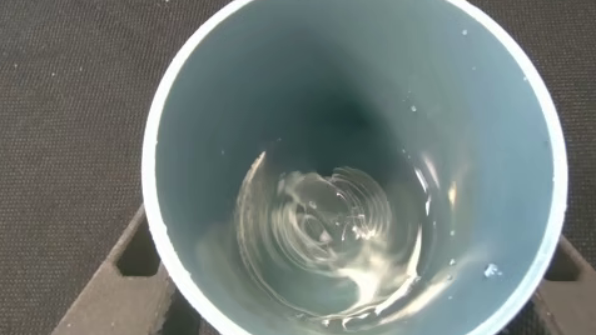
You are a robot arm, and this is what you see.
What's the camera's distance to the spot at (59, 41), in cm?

20 cm.

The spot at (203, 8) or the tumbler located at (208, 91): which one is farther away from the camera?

The spot at (203, 8).

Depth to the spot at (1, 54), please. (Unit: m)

0.20 m.

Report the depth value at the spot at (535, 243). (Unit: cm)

7 cm.

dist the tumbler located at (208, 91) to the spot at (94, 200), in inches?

4 in.

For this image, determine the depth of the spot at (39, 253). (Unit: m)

0.17 m.

